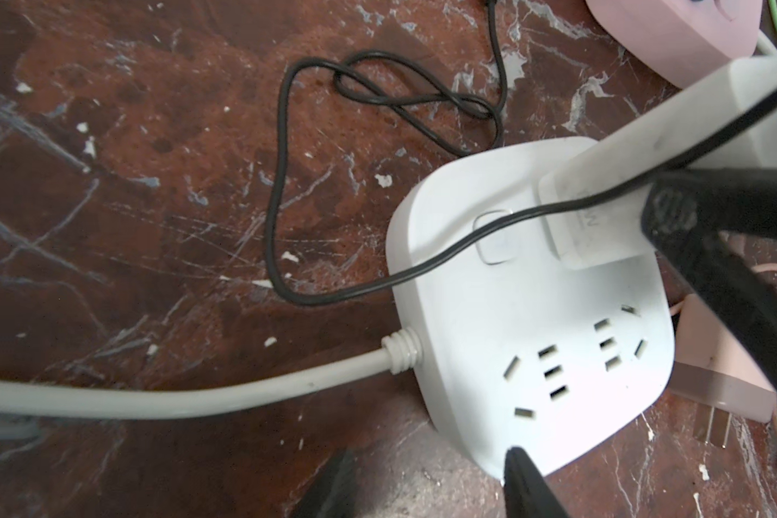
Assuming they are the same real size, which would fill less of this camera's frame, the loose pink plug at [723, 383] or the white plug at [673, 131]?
The loose pink plug
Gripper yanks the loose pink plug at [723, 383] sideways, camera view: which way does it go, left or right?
Left
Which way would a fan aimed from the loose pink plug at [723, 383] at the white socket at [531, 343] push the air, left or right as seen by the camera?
Left
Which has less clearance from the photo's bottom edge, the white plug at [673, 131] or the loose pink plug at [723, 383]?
The loose pink plug
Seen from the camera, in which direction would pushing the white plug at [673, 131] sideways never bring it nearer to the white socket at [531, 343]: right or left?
Right
